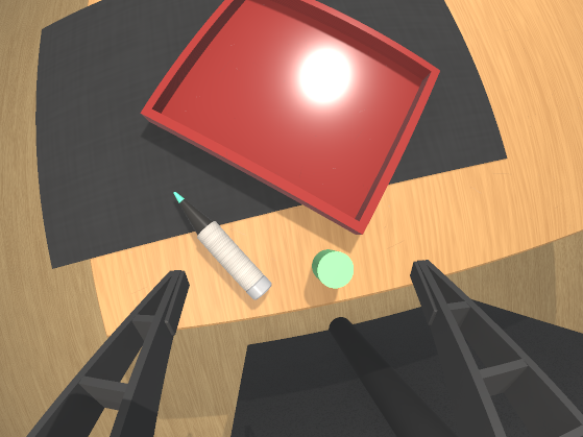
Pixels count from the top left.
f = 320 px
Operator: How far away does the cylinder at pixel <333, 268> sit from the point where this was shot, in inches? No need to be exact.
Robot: 8 in
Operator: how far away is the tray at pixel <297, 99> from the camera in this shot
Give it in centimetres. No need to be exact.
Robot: 24 cm
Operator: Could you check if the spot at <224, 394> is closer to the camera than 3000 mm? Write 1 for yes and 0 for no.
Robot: 1
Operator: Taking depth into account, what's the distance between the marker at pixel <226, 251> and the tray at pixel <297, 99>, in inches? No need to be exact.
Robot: 5 in
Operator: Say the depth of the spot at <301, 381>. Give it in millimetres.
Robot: 777 mm
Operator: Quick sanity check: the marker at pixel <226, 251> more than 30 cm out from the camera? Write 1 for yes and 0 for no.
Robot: 0
